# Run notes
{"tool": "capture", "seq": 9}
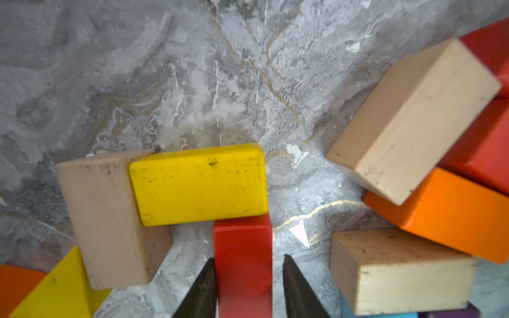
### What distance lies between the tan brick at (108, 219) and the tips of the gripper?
around 69 mm

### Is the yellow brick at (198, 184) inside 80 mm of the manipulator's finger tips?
yes

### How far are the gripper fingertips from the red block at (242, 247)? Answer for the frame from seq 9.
around 20 mm

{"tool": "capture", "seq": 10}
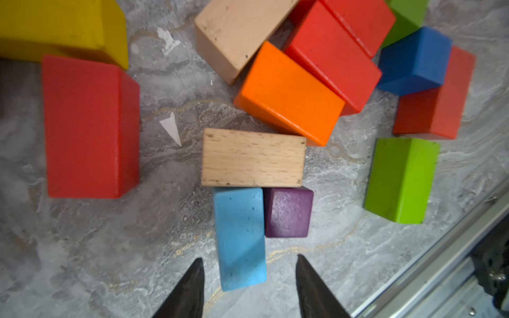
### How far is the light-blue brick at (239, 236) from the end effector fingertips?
around 14 mm

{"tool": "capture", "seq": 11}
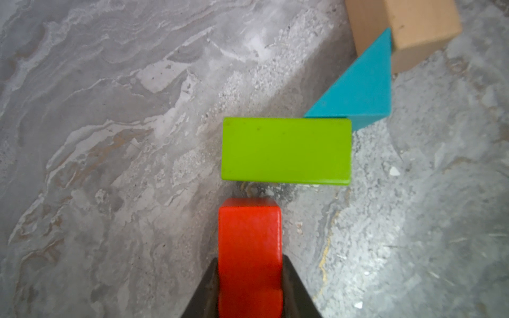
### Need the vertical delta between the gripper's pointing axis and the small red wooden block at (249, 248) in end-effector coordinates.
21 mm up

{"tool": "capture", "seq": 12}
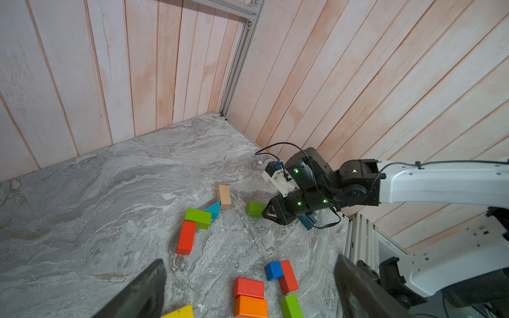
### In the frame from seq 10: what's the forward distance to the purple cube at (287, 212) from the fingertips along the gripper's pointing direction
around 21 mm

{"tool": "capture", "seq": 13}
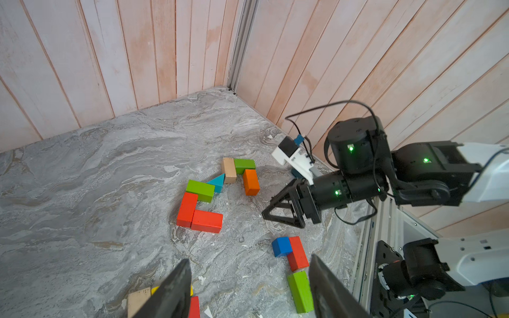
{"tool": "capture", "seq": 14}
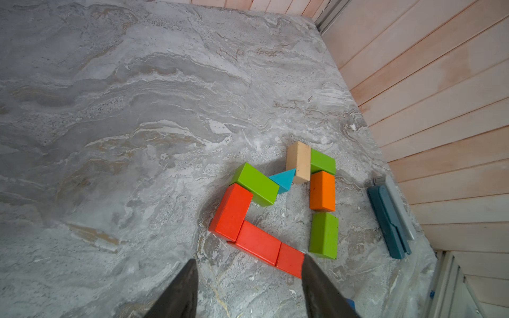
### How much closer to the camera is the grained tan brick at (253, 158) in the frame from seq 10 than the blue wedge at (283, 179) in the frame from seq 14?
167 mm

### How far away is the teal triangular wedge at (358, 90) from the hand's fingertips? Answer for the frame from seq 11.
around 96 mm

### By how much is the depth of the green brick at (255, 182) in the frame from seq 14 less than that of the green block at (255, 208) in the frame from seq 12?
277 mm

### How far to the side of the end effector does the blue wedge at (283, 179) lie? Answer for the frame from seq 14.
50 mm to the right

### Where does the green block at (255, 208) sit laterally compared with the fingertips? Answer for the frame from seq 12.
15 mm to the right

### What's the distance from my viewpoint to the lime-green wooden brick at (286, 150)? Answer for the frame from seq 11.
around 82 mm

